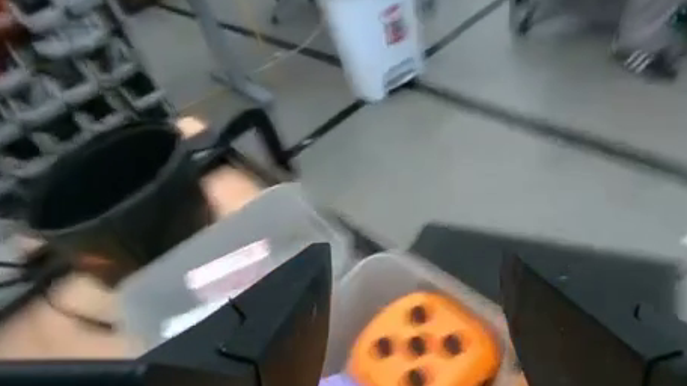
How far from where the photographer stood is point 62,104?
1946 millimetres

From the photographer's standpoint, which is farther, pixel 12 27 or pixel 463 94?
pixel 463 94

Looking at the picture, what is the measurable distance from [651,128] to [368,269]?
173.4 centimetres

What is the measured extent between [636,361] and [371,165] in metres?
1.914

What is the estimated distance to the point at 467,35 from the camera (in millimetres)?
2515

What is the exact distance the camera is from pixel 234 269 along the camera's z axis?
1.353ft

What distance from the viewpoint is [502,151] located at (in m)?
1.821

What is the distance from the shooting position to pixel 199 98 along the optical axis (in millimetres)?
2712

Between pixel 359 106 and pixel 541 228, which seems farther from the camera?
pixel 359 106

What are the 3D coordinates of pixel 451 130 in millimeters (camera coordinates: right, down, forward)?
(449, -259, 1989)

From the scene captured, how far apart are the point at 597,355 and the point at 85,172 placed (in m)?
0.601

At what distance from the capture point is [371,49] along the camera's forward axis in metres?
2.073

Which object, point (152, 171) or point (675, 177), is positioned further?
point (675, 177)

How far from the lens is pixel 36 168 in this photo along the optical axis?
6.649ft

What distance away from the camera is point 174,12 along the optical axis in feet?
12.954

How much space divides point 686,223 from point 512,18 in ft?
4.989

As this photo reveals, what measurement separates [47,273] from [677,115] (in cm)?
197.1

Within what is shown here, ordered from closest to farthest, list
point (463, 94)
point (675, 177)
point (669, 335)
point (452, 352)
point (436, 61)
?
point (669, 335), point (452, 352), point (675, 177), point (463, 94), point (436, 61)

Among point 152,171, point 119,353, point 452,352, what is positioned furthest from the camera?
point 152,171

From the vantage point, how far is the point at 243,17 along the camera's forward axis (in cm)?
342.1

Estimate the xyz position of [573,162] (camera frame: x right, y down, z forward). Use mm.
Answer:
(821, -110, 1689)

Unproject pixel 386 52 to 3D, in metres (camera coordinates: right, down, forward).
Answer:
(0.193, -0.622, 2.120)

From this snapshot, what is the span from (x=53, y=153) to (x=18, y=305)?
65.75 inches
